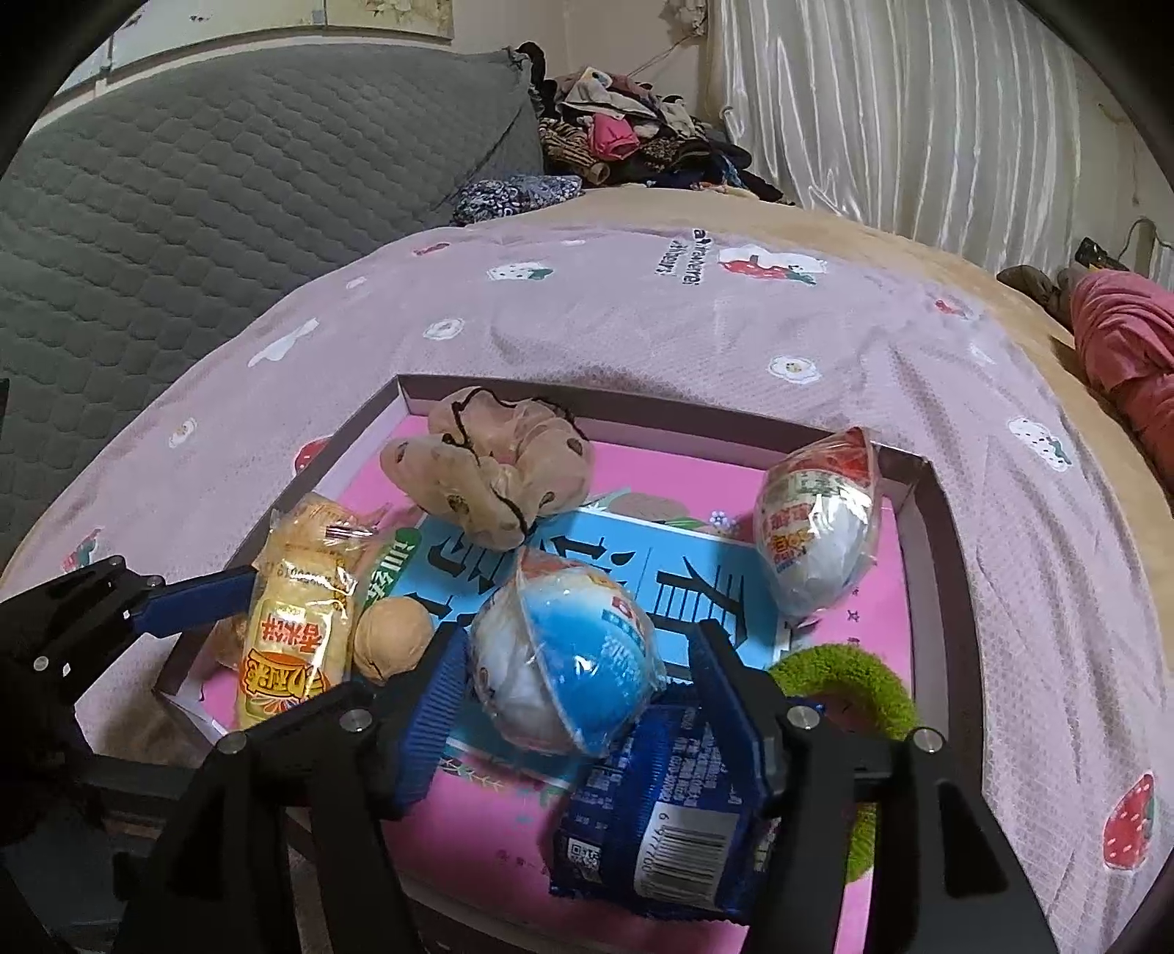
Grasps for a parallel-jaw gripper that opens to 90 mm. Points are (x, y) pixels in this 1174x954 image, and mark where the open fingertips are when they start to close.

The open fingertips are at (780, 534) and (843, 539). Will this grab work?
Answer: No

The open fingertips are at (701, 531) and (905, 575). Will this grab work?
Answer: Yes

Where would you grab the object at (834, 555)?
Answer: [[725, 530], [886, 539]]

